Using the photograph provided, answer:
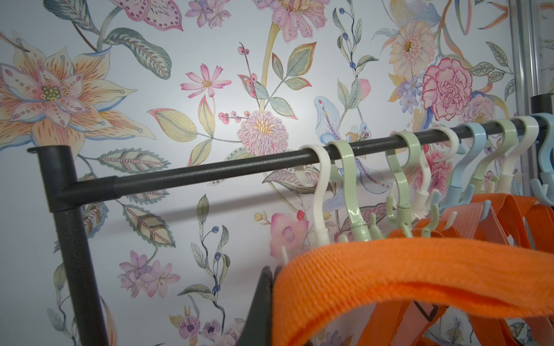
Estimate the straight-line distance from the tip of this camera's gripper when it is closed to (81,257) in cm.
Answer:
17.1

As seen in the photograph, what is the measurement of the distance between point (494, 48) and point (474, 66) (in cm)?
8.6

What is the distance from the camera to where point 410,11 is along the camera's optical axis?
467 millimetres

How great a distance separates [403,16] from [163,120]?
22.88 inches

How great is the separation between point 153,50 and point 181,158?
0.180 m

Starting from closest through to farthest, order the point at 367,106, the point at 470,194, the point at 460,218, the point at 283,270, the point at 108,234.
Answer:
the point at 283,270 < the point at 460,218 < the point at 470,194 < the point at 108,234 < the point at 367,106

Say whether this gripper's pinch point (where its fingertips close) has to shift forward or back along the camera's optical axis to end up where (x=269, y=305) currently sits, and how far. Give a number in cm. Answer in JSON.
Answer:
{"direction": "back", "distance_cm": 2.5}

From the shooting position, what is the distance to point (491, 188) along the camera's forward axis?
29.7 centimetres

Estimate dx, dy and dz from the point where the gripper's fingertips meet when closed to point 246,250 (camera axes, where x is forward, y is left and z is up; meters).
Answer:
(0.282, 0.054, -0.099)

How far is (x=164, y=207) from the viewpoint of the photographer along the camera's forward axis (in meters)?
0.342

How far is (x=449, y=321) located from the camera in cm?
50.8

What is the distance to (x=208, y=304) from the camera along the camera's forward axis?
1.171 ft

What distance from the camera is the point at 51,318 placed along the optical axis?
296mm

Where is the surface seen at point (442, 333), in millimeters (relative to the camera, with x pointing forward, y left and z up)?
(501, -434, -400)

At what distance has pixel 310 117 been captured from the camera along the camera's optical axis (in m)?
0.413

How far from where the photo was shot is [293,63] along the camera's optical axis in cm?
40.2

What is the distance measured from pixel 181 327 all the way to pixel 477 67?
89.0 centimetres

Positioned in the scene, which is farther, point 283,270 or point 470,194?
point 470,194

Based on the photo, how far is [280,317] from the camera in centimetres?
6.5

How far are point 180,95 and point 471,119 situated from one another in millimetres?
712

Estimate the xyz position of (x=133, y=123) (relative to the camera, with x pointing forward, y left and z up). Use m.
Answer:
(0.329, 0.238, 0.071)

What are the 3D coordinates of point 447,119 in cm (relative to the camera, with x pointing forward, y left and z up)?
(49.8, -44.6, 11.8)

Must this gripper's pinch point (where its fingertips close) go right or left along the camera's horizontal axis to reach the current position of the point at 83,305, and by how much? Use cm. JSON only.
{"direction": "left", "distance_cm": 15.3}

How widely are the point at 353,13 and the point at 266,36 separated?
0.214 metres

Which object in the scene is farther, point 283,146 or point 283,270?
point 283,146

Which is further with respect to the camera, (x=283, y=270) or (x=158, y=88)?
(x=158, y=88)

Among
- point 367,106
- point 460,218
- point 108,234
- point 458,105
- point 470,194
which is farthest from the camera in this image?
point 458,105
